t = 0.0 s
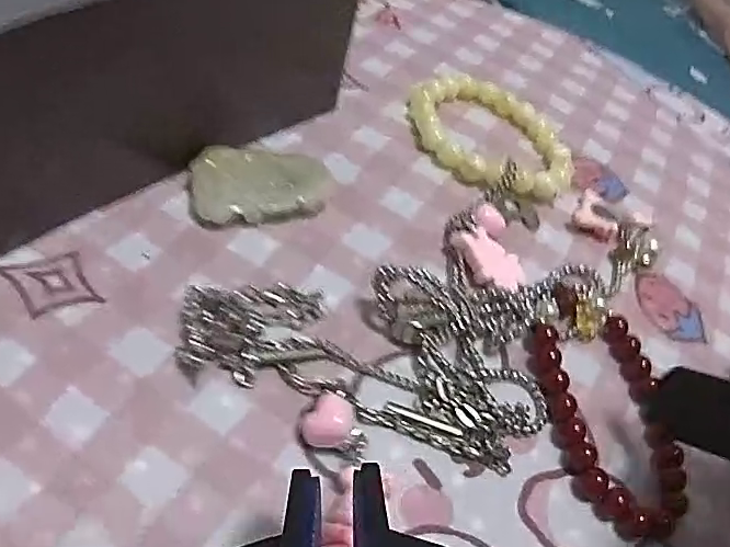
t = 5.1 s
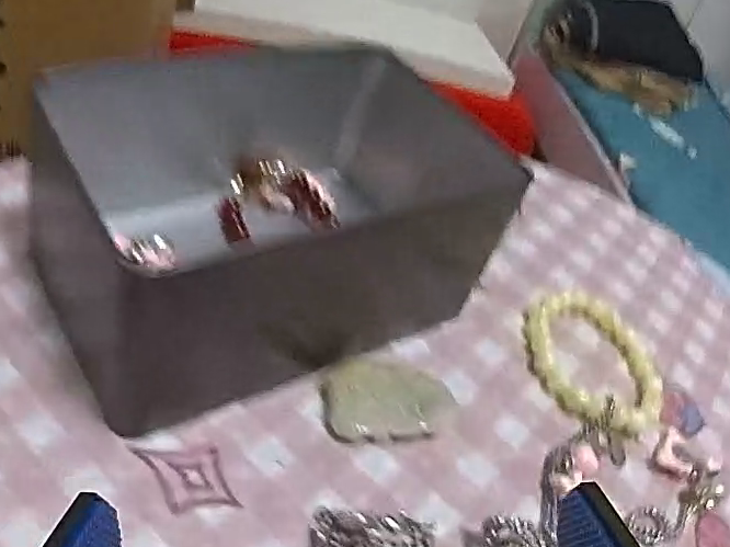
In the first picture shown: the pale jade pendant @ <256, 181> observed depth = 7.8 inches
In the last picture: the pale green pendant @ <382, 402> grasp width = 1.1 inches
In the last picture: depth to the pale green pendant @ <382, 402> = 8.5 inches
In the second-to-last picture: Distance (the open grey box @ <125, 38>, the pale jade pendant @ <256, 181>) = 2.4 inches
